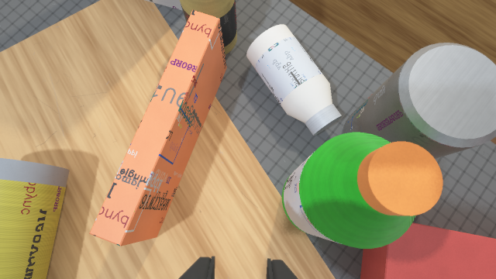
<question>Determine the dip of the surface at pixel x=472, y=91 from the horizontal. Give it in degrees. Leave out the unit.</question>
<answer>0</answer>
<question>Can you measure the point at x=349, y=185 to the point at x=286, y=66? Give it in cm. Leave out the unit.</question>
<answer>14.8</answer>
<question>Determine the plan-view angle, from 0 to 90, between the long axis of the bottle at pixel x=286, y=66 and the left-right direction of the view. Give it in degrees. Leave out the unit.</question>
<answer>57</answer>
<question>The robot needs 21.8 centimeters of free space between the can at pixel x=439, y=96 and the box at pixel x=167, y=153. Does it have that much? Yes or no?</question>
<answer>no</answer>
